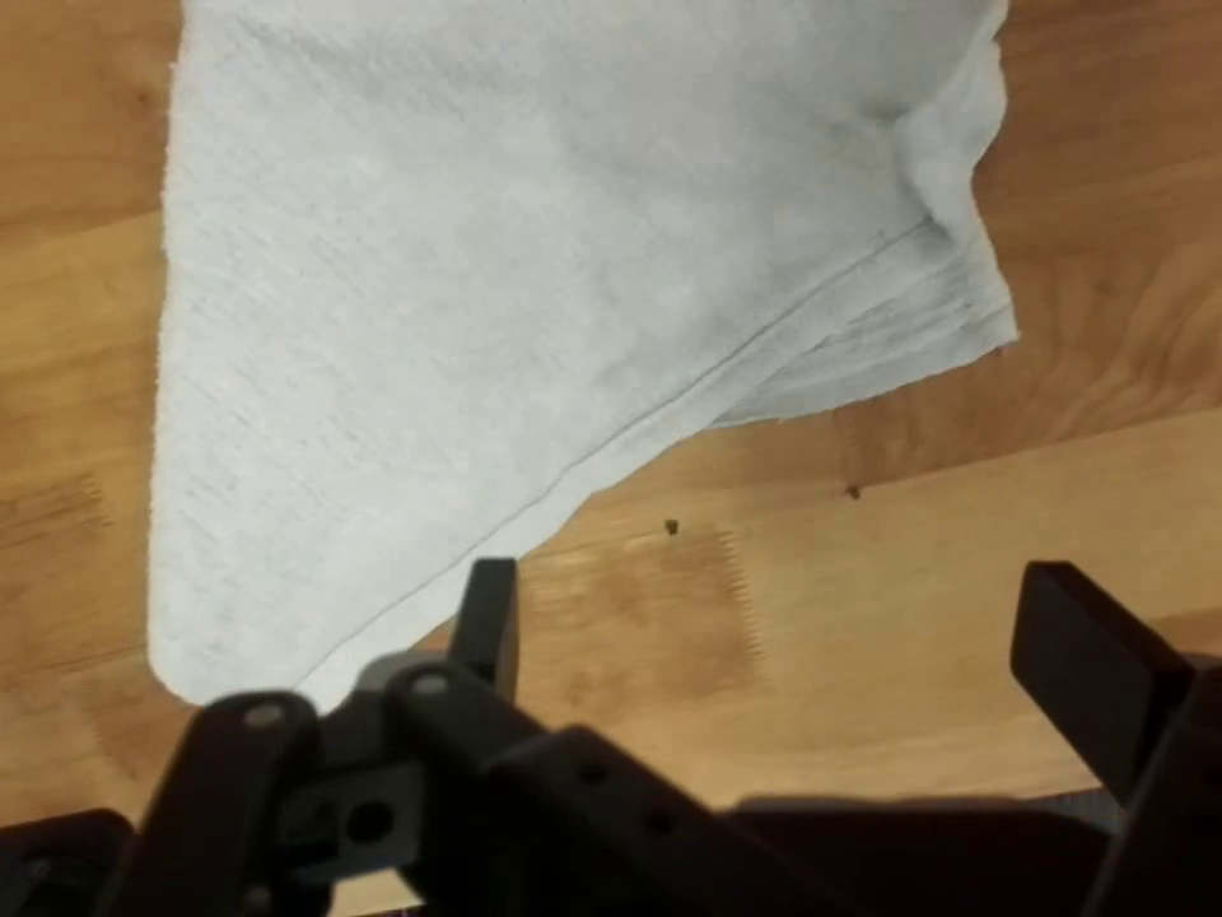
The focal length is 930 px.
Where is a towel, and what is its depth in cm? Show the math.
Location: (514, 293)
Edge pixels: (159, 354), (983, 354)
Span in the image = 983 - 159 = 824 px
True span ≈ 27.1 cm
Distance = focal length · true span / span in the image = 930 · 27.1 / 824 = 30.6 cm
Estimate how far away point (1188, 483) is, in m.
0.327
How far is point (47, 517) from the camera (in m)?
0.349
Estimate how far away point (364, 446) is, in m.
0.326
